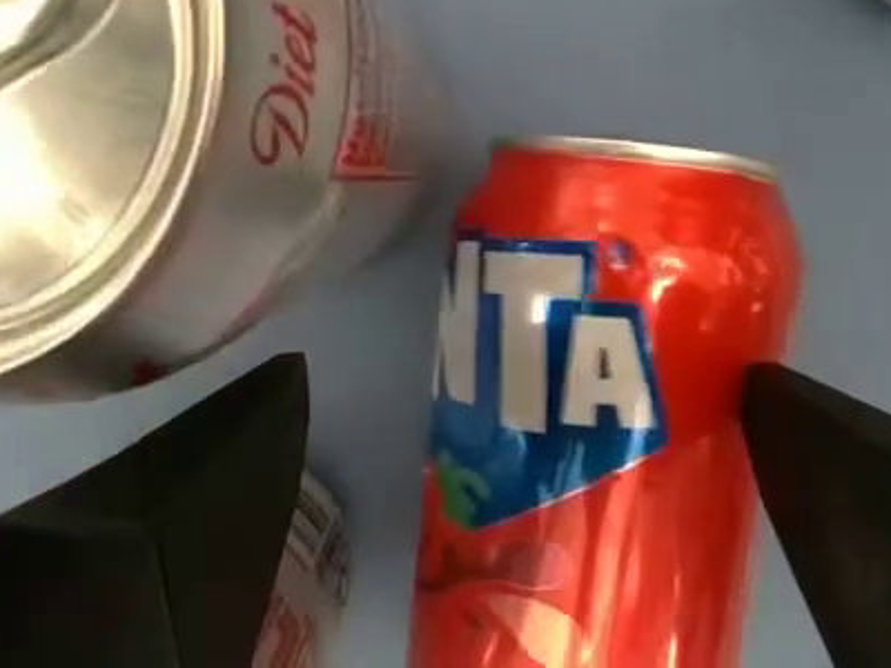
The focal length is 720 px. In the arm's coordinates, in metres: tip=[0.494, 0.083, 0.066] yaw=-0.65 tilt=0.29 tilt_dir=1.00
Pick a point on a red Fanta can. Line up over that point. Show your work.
Red Fanta can: pixel (602, 379)
Going straight down, the gripper lands at: (536, 394)
Error right in the picture ≈ 0.008 m
Error up in the picture ≈ 0.005 m
Picture right, in the arm's axes = (cos(yaw), sin(yaw)) = (cos(-0.65), sin(-0.65)) = (0.796, -0.605)
Picture up, in the arm's axes = (-sin(yaw), cos(yaw)) = (0.605, 0.796)
Move = error right · picture right + error up · picture up = 0.008 · (0.796, -0.605) + 0.005 · (0.605, 0.796) = (0.009, -0.001) m
Target = tip + move = (0.494, 0.083) + (0.009, -0.001) = (0.503, 0.082) m
Length of the move = √(0.009² + (-0.001)²) = 0.009 m
Already lined up (within 0.02 m)? 0.009 < 0.02, so yes
